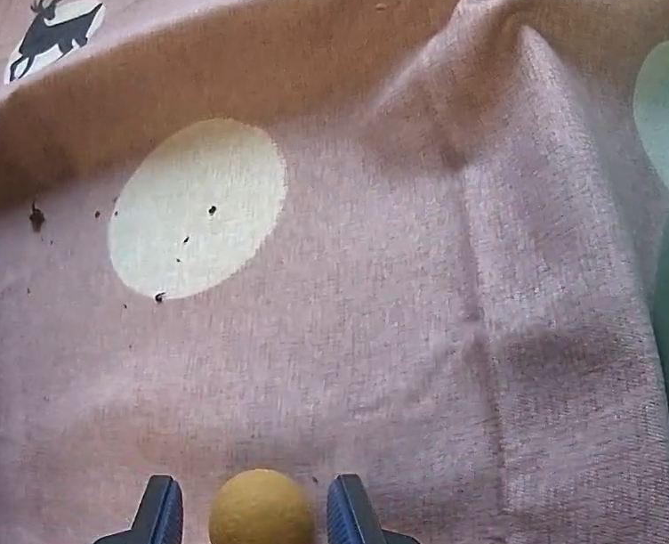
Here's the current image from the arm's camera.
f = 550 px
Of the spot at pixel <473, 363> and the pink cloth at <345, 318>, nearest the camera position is the spot at pixel <473, 363>.
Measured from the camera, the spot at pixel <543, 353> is 4.5 inches away.
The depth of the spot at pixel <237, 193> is 7.2 inches.
